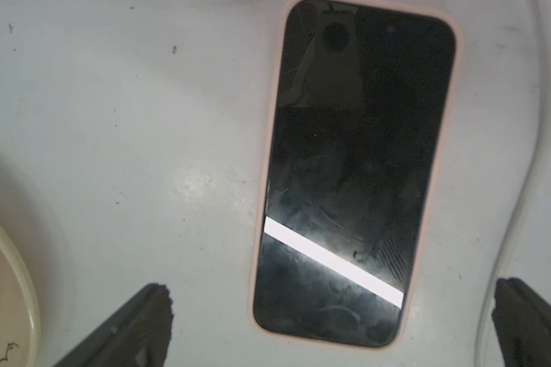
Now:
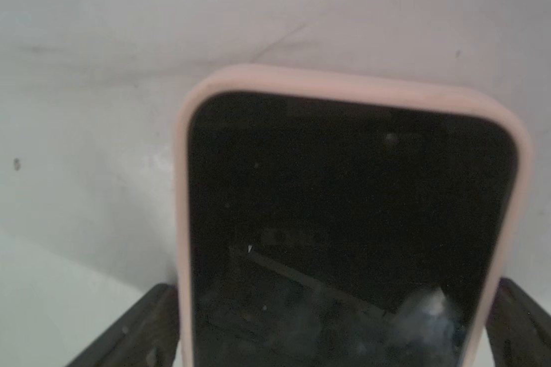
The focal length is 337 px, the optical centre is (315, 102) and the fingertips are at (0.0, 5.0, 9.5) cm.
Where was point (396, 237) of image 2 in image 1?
[391, 91]
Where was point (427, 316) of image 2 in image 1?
[409, 144]
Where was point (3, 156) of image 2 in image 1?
[168, 43]
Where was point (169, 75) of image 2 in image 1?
[271, 0]
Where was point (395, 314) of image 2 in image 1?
[391, 143]
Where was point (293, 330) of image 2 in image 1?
[331, 152]
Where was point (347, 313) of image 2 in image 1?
[363, 141]
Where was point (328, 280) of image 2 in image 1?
[352, 119]
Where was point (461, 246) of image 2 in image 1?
[428, 97]
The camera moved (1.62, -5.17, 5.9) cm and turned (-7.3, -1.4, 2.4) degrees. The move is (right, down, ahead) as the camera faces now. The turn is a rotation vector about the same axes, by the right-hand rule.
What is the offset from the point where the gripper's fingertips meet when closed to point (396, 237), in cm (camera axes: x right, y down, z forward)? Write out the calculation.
Match in image 1: (391, 91)
Lens distortion: small
Without the rotation = (391, 91) rotated by (7.3, 1.4, -2.4) degrees = (399, 44)
Disparity in y = 44 - 237 = -193 px
Pixels from centre = 44 - 102 = -58 px
Depth = (focal length × move down - pixels from centre × move ahead) / disparity = (337 × (-5.17) - (-58) × 5.9) / (-193) = (-1742.29 - (-342.2)) / (-193) = -1400.09 / (-193) = 7.3 cm
Right of the camera ≈ 1.7 cm
Down from the camera ≈ 2.7 cm
Offset = (right, down, depth) - fingertips = (1.7, 2.7, 7.3) - (0.0, 5.0, 9.5) = (1.7, -2.3, -2.2) cm
Between the fingers? no
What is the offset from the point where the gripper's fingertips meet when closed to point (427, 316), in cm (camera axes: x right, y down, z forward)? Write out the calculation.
Match in image 1: (409, 144)
Lens distortion: small
Without the rotation = (409, 144) rotated by (7.3, 1.4, -2.4) degrees = (418, 97)
Disparity in y = 97 - 316 = -219 px
Pixels from centre = 97 - 102 = -5 px
Depth = (focal length × move down - pixels from centre × move ahead) / disparity = (337 × (-5.17) - (-5) × 5.9) / (-219) = (-1742.29 - (-29.5)) / (-219) = -1712.79 / (-219) = 7.8 cm
Right of the camera ≈ 2.6 cm
Down from the camera ≈ 4.7 cm
Offset = (right, down, depth) - fingertips = (2.6, 4.7, 7.8) - (0.0, 5.0, 9.5) = (2.6, -0.3, -1.7) cm
Between the fingers? maybe
